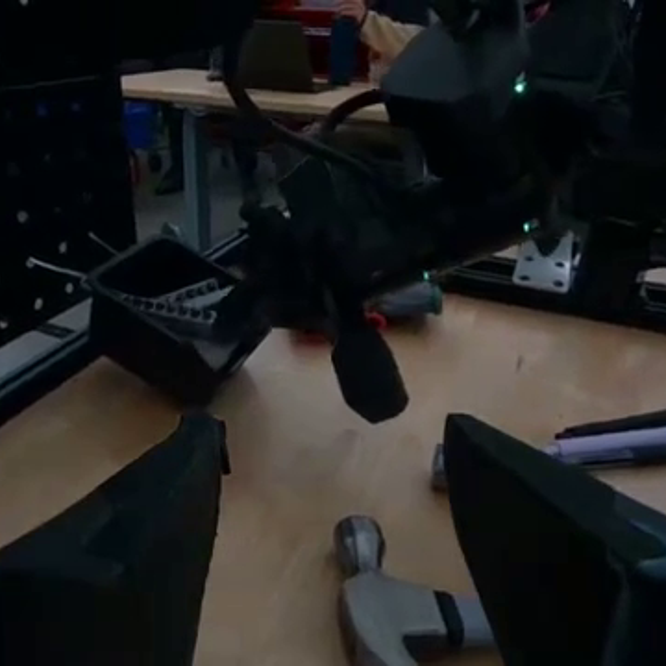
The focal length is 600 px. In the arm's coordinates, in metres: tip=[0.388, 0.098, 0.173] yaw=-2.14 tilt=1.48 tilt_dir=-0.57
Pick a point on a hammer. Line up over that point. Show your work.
Hammer: at (409, 622)
Spot straight below the gripper: below the picture
Gap right in the picture ≈ 0.052 m
Gap up in the picture ≈ 0.087 m
Picture right, in the arm's axes = (cos(yaw), sin(yaw)) = (cos(-2.14), sin(-2.14)) = (-0.539, -0.842)
Picture up, in the arm's axes = (-sin(yaw), cos(yaw)) = (0.842, -0.539)
Move = gap right · picture right + gap up · picture up = 0.052 · (-0.539, -0.842) + 0.087 · (0.842, -0.539) = (0.045, -0.091) m
Target = tip + move = (0.388, 0.098) + (0.045, -0.091) = (0.433, 0.007) m
Distance to move = √(0.045² + (-0.091)²) = 0.102 m
Lined up to begin with (within 0.02 m)? 0.102 ≥ 0.02, so no
